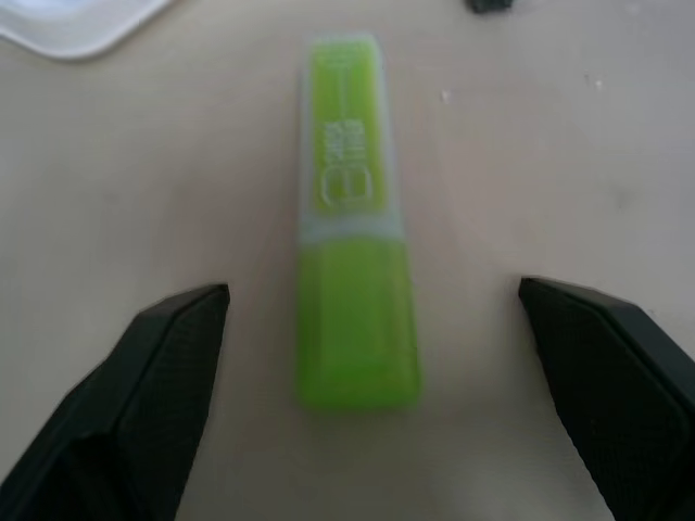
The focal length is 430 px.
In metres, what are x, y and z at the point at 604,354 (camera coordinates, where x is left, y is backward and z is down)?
(-0.043, -0.069, 0.016)

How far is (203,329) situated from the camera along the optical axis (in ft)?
0.267

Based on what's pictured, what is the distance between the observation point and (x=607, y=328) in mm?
68

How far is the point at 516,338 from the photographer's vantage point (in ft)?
0.320

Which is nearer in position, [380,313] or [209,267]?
[380,313]

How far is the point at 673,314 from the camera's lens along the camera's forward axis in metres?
0.097

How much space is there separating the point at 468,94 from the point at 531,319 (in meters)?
0.072

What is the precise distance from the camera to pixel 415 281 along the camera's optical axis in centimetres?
10.6

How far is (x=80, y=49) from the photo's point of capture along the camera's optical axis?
5.71 inches

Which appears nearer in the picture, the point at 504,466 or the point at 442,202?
the point at 504,466

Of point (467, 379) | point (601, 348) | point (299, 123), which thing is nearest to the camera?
point (601, 348)

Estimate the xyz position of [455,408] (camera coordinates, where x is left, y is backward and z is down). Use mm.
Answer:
(-24, -91, 32)

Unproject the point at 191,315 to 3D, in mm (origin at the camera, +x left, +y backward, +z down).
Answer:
(27, -77, 10)

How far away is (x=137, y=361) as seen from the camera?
6.2 centimetres

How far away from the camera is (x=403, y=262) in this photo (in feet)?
0.307

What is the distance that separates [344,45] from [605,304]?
0.095 metres

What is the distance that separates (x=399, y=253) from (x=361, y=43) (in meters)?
0.066

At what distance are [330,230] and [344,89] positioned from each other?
0.043 metres

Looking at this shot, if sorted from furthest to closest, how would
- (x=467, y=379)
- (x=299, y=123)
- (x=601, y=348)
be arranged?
(x=299, y=123)
(x=467, y=379)
(x=601, y=348)

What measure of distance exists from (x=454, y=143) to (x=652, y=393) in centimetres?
8.2

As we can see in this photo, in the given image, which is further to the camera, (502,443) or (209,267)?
(209,267)

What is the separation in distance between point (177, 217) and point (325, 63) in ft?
0.195

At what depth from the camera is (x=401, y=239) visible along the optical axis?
96mm
